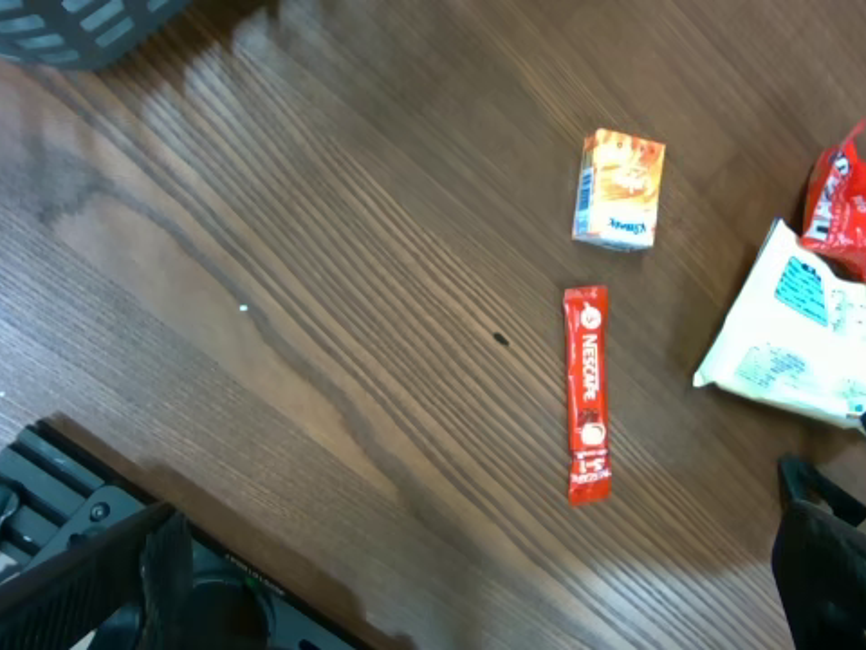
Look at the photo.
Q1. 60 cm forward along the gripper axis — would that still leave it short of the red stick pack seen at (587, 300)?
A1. No.

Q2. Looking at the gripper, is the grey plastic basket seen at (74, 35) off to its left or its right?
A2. left

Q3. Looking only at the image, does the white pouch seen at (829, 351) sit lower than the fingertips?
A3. No.

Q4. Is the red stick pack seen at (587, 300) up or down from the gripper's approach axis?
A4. down

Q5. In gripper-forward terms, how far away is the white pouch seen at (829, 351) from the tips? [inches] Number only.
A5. 12.5

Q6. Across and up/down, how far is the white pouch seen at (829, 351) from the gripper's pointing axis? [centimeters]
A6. 26.3 right, then 13.9 down

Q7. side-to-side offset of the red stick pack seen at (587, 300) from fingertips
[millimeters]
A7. 74 right

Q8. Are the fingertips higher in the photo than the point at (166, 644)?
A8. Yes.

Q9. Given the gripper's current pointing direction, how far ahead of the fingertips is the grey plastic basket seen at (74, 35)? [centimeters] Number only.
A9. 23.1

